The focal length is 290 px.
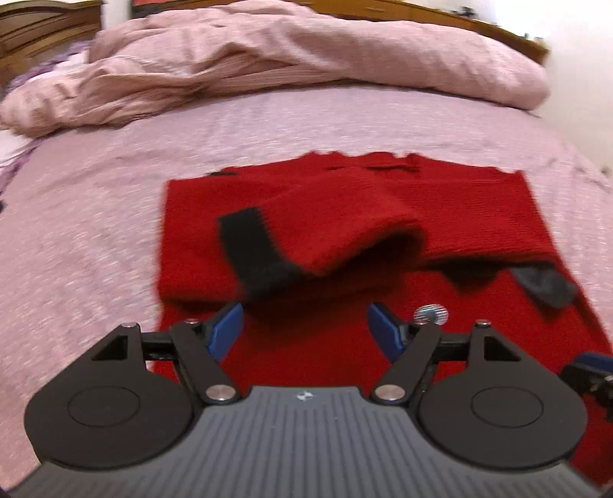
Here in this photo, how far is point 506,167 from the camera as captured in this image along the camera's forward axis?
0.379 m

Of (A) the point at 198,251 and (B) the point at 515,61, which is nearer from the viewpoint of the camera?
(A) the point at 198,251

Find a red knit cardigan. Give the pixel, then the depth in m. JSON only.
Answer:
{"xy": [479, 215], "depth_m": 0.261}

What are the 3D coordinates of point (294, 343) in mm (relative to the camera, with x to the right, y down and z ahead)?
(-9, 71, 189)

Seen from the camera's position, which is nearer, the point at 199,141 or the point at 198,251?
the point at 198,251

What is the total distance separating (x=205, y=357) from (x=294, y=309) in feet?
0.445

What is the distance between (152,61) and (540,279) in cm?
75.7

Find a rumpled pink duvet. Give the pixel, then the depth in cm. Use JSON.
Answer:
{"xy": [307, 58], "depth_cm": 52.1}

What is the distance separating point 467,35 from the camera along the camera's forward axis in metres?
0.623

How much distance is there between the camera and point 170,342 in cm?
8.5

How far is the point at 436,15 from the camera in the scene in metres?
1.577

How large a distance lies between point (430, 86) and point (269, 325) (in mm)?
687

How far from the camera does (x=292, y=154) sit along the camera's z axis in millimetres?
376

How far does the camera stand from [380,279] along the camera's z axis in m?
0.218

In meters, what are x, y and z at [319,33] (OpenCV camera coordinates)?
(0.027, -0.441, 0.494)

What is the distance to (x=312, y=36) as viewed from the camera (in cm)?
49.7

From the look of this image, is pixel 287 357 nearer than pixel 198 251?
Yes

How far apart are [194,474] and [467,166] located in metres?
0.422

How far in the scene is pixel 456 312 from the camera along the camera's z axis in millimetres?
205
